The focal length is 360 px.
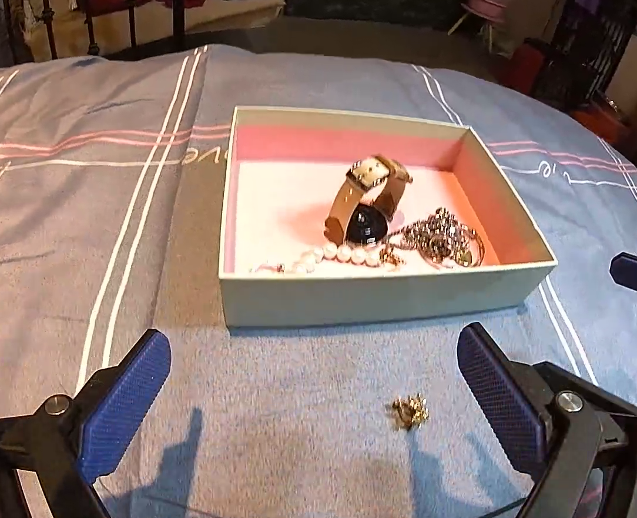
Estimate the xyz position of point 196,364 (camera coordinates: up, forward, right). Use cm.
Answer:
(-5.6, 17.5, -6.3)

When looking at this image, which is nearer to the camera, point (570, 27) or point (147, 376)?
point (147, 376)

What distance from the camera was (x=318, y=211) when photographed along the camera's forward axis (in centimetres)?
25.7

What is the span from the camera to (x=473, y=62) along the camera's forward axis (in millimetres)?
2029

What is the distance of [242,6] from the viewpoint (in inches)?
44.15

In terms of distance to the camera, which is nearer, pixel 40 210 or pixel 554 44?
pixel 40 210

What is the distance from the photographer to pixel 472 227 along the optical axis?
272 millimetres

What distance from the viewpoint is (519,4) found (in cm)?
209.5

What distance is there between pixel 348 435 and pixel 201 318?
0.100 meters

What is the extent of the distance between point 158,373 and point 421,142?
266mm

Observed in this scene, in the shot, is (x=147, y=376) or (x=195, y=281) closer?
(x=147, y=376)

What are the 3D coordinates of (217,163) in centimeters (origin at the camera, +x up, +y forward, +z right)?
(7.7, 28.1, -8.3)

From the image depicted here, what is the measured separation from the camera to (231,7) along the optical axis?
1.108 metres

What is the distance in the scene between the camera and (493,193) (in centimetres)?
25.4

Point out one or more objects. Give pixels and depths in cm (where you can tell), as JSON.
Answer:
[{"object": "watch", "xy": [368, 201]}, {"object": "bed cover", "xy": [21, 242], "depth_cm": 20.3}, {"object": "pearl strand", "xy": [344, 255]}, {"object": "pale box", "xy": [374, 295], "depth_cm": 18.1}, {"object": "tangled chain", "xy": [444, 236]}]

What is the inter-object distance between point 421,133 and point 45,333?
1.023 feet

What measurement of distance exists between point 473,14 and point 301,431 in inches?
126.49

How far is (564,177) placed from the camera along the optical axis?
1.157 ft
